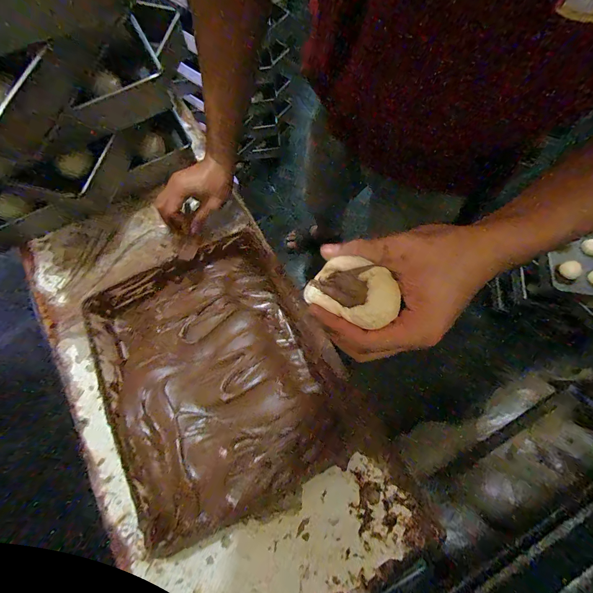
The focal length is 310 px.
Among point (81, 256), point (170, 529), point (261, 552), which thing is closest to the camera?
point (170, 529)

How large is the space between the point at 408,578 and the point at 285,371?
0.295 m

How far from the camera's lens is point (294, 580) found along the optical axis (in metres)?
0.389

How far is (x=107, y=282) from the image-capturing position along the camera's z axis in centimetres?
53.4

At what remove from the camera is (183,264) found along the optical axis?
503 millimetres

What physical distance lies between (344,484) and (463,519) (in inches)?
5.95

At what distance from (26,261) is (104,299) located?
220 millimetres

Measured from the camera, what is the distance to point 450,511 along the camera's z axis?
39.5 centimetres

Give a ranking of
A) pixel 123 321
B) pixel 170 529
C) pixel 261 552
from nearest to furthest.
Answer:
pixel 170 529, pixel 261 552, pixel 123 321

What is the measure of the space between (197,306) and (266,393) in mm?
172

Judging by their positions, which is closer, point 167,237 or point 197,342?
point 197,342

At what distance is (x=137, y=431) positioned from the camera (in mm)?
407

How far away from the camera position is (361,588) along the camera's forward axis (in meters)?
0.383

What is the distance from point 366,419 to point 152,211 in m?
0.521

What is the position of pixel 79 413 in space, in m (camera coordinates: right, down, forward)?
(-0.327, 0.177, 0.459)

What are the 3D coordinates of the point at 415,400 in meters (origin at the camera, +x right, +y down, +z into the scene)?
(0.179, 0.157, 0.460)

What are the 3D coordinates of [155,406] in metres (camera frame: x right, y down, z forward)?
(-0.196, 0.153, 0.423)

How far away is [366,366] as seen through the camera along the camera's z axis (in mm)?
479

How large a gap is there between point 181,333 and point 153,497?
21.3 centimetres

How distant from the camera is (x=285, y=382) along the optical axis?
457 mm

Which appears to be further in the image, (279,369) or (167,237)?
(167,237)

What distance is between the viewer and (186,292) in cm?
49.2
